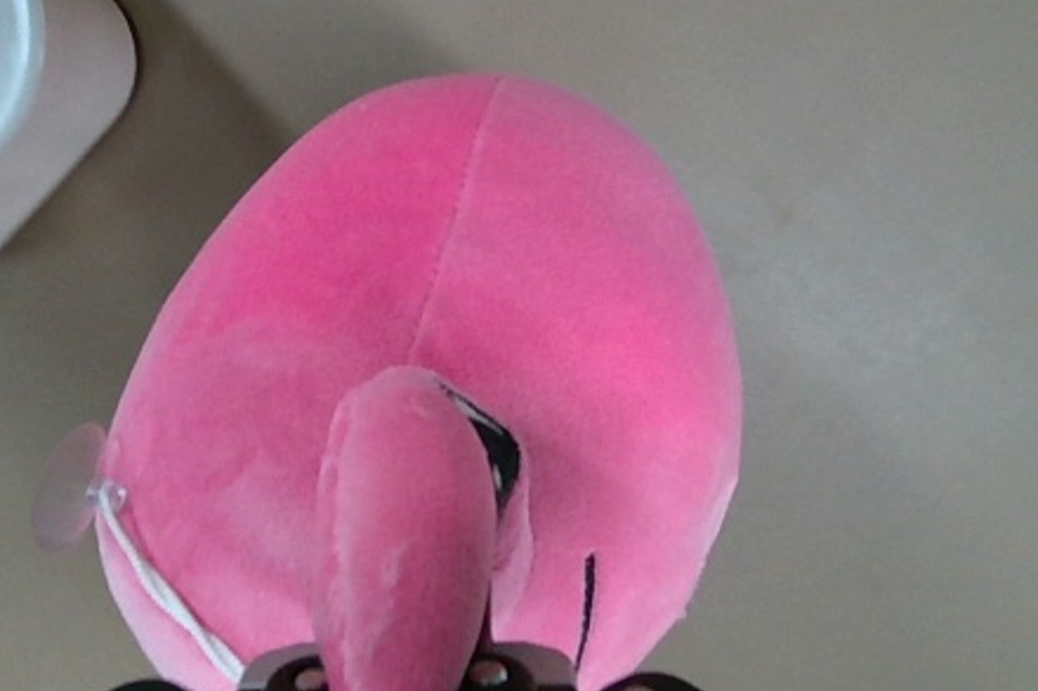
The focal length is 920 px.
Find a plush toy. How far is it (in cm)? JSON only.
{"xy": [432, 390], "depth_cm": 15.3}
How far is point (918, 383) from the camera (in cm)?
45.3
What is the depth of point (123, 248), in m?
0.503
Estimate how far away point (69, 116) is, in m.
0.399
